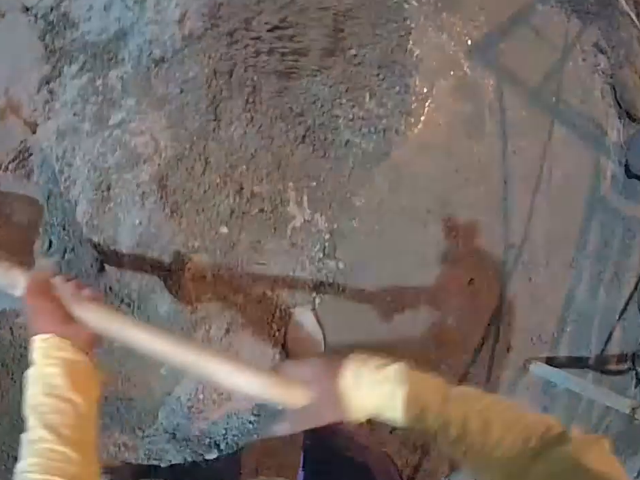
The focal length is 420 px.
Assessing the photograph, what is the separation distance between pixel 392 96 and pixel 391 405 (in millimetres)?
908

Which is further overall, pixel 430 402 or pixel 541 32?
pixel 541 32

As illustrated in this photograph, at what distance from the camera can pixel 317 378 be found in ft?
1.41

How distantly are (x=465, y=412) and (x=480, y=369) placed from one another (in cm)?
100.0

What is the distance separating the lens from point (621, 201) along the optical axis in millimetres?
1414

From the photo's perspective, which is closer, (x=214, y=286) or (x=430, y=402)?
(x=430, y=402)

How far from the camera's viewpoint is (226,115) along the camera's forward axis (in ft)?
2.53

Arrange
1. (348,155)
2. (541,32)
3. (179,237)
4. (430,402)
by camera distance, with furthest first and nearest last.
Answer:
1. (541,32)
2. (348,155)
3. (179,237)
4. (430,402)

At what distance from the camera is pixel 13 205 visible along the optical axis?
528 millimetres

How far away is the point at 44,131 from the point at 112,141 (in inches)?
8.59

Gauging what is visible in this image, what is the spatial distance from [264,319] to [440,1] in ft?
3.69

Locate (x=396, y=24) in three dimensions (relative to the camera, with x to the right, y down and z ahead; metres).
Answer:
(0.244, -0.623, 1.097)

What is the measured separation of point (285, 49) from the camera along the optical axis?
78.9 centimetres

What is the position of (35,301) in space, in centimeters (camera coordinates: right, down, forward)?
(-33.2, 7.6, 40.6)

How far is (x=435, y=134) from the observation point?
1184 mm

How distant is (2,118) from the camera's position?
0.64 m

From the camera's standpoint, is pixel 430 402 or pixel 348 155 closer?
pixel 430 402

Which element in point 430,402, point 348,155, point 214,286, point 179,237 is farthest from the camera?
point 348,155

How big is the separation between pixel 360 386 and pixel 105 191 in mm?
532

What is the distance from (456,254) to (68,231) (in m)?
1.05

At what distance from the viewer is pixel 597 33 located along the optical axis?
4.479ft

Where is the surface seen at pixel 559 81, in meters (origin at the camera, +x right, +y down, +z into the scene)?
(0.942, -0.582, 1.331)

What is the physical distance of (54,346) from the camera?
0.37 metres
